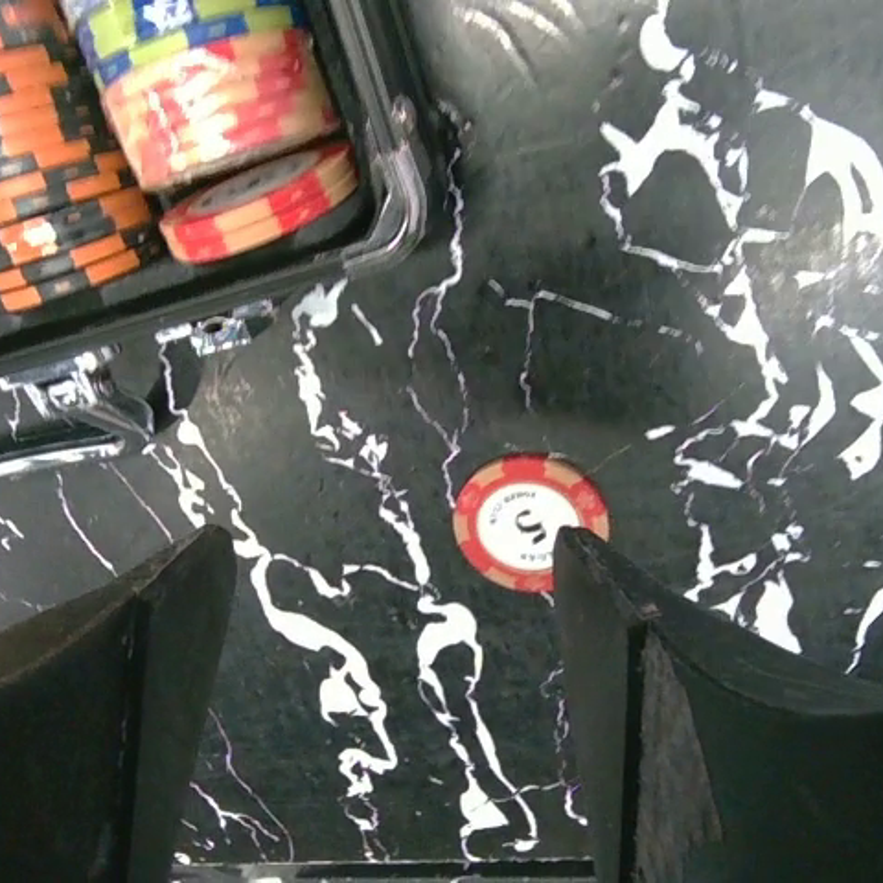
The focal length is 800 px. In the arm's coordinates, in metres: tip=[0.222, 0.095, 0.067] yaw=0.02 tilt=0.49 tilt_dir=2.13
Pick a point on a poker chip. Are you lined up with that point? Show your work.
Poker chip: pixel (528, 495)
Spot straight below the gripper: (456, 420)
Gap right in the picture: about 0.020 m
Gap up in the picture: about -0.017 m
Picture right, in the arm's axes = (cos(yaw), sin(yaw)) = (cos(0.02), sin(0.02)) = (1.000, 0.020)
Picture up, in the arm's axes = (-sin(yaw), cos(yaw)) = (-0.020, 1.000)
Move = gap right * picture right + gap up * picture up = 0.020 * (1.000, 0.020) + (-0.017) * (-0.020, 1.000) = (0.020, -0.017) m
Goal = tip + move = (0.222, 0.095) + (0.020, -0.017) = (0.242, 0.078) m
Distance to move = sqrt(0.020^2 + (-0.017)^2) = 0.026 m
Lined up (within 0.02 m)? 0.026 >= 0.02, so no
